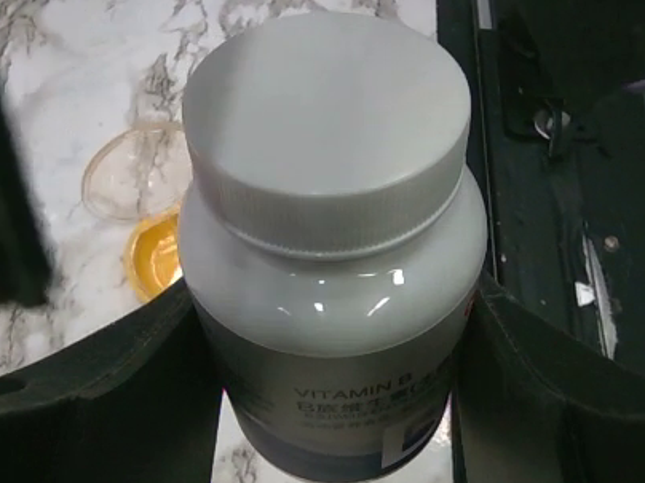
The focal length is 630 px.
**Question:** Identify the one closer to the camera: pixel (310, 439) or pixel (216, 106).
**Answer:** Pixel (216, 106).

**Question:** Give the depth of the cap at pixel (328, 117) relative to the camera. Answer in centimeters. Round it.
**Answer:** Approximately 8 centimetres.

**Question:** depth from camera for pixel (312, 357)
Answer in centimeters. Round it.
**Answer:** Approximately 9 centimetres.

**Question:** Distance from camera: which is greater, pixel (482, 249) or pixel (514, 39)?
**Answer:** Pixel (514, 39).

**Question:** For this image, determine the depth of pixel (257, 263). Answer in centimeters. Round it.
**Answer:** Approximately 9 centimetres.

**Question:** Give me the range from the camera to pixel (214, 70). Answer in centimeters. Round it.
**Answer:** Approximately 8 centimetres.

